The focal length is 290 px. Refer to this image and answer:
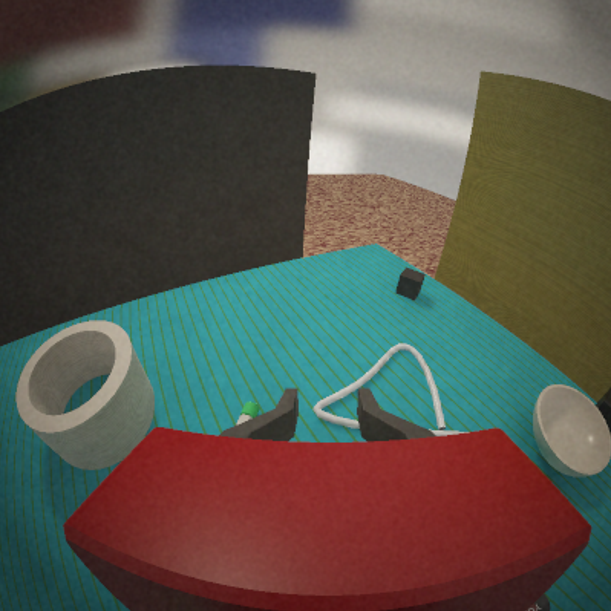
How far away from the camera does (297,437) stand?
0.562ft

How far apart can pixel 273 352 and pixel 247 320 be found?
0.050 meters

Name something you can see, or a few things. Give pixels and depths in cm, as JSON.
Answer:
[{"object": "cube", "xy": [409, 284], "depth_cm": 30.1}, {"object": "bowl", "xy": [571, 432], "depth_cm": 14.8}]

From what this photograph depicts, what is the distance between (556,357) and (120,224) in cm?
83.9

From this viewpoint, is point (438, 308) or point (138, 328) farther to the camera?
point (438, 308)

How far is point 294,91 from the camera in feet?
1.469

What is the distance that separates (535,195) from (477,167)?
0.426ft

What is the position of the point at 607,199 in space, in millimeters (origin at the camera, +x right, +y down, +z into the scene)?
(452, -166, 233)

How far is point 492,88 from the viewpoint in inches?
13.09

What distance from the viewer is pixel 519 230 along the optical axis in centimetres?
39.6

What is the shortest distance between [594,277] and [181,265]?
762 millimetres

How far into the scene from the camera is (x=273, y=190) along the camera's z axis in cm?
55.7

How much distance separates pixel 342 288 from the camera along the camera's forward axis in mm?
319

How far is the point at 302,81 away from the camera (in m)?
0.442

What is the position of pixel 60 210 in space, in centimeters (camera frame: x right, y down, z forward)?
(-43.2, -16.5, 35.1)

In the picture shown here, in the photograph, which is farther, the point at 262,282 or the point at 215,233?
the point at 215,233

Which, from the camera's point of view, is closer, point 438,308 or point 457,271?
point 438,308

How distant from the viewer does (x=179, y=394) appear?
0.192 meters
